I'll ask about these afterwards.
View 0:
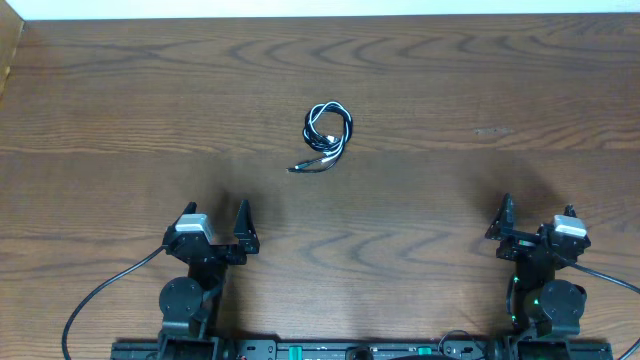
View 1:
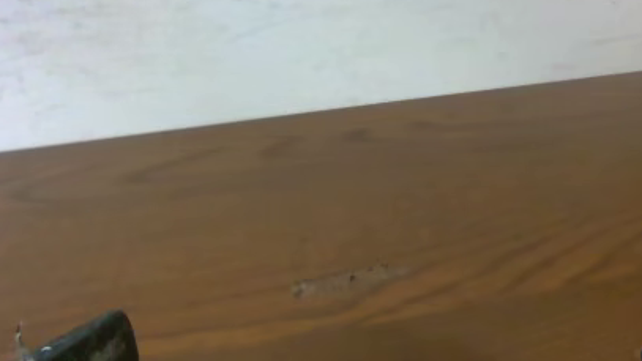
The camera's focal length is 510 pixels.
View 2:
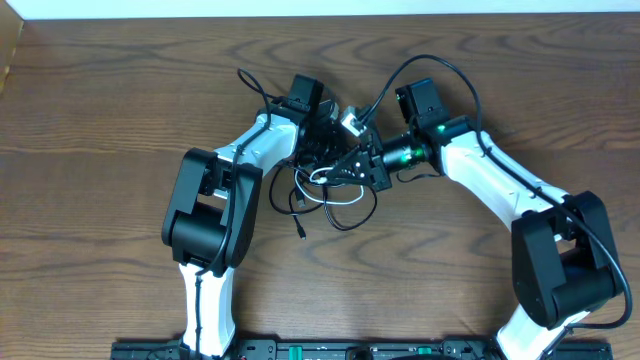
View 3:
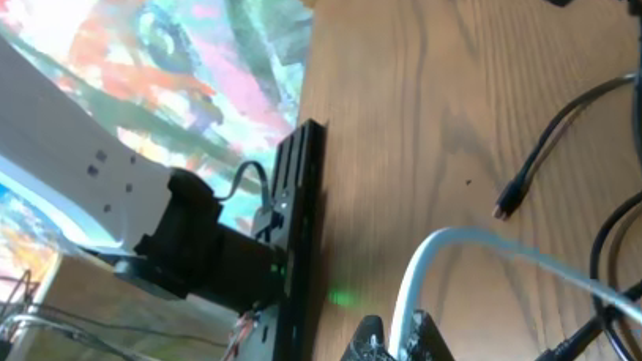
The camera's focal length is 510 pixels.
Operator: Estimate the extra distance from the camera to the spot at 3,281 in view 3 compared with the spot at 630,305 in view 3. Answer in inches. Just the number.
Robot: 55.7
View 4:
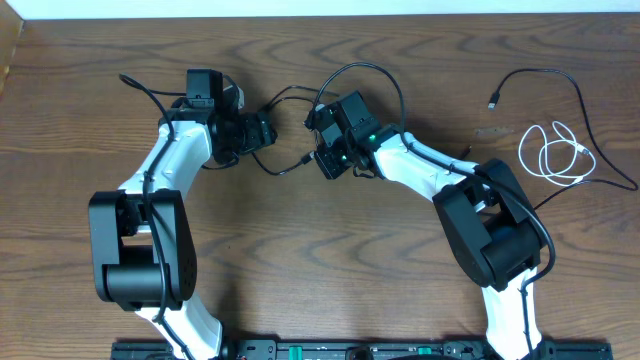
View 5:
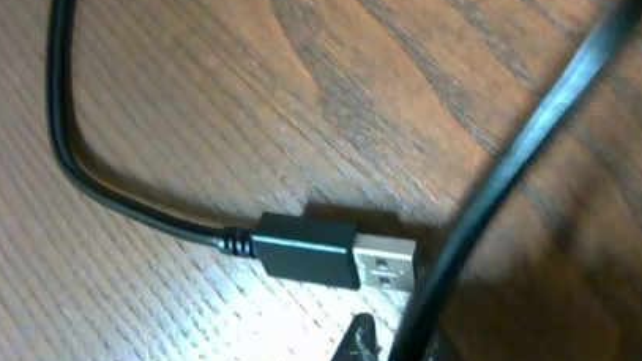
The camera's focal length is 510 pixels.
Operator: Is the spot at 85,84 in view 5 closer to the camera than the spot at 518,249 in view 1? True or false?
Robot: True
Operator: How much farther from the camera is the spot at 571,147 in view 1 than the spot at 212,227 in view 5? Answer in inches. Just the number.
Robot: 14.2
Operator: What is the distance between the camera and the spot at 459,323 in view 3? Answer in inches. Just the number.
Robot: 11.8
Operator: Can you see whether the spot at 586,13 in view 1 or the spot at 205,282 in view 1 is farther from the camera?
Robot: spot at 586,13 in view 1
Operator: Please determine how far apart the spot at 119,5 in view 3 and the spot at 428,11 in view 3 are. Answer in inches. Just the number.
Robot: 24.9
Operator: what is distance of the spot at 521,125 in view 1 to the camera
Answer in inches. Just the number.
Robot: 21.1
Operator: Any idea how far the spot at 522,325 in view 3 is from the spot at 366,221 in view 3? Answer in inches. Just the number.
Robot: 7.4
